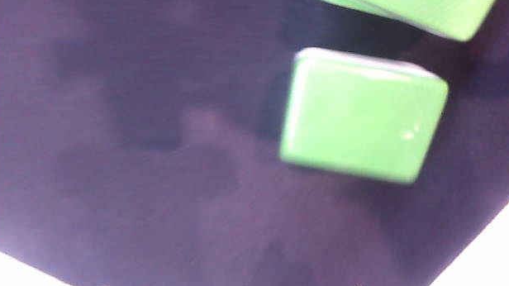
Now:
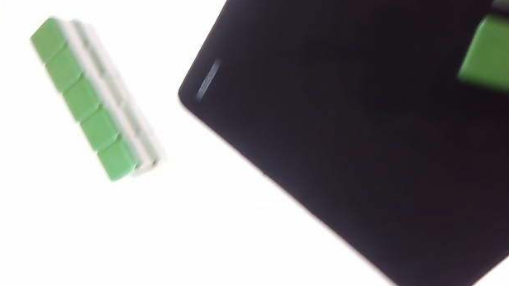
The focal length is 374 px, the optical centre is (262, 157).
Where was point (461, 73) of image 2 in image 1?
[282, 153]
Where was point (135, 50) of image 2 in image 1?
out of view
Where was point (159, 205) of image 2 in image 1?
out of view
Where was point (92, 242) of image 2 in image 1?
out of view
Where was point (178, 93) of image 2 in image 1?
out of view
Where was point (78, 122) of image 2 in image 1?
out of view
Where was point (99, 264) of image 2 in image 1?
out of view
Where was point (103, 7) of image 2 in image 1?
out of view
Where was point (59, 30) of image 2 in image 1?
out of view
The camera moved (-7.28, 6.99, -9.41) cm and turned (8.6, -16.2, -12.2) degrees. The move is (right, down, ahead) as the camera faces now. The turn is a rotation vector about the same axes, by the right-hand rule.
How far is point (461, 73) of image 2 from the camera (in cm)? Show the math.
Same point in image 1: (282, 153)
Lens distortion: small
Corrected for the turn = (282, 153) rotated by (-8.6, 16.2, 12.2) degrees = (387, 227)
Shift in y = 227 - 73 = 154 px
Pixels from centre = 227 - 157 = 70 px
Depth = (focal length * move down - pixels from centre * move ahead) / shift = (374 * 6.99 - 70 * (-9.41)) / 154 = (2614.26 - (-658.7)) / 154 = 3272.96 / 154 = 21.3 cm
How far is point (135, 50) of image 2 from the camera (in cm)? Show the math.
Same point in image 1: out of view, so can't triangulate
Depth ≈ 36.4 cm
